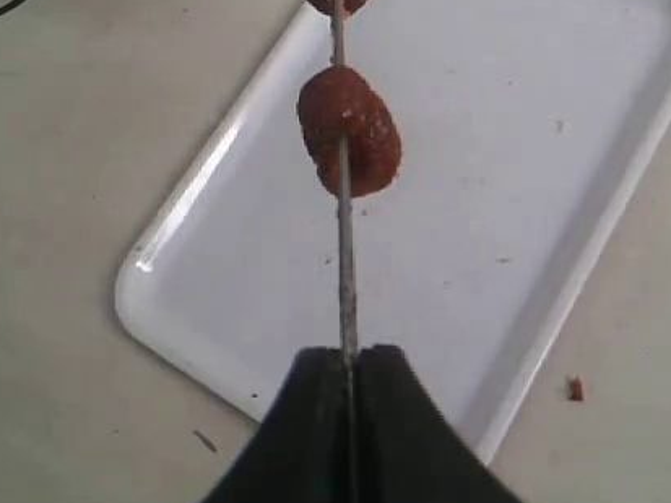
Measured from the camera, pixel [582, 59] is 13.9 inches away.
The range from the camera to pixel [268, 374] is 13.6 inches.
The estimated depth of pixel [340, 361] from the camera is 4.4 inches.
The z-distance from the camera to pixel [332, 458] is 3.6 inches.
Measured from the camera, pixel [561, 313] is 12.1 inches away.
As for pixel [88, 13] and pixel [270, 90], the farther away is pixel [88, 13].
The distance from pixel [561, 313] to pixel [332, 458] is 9.2 inches.
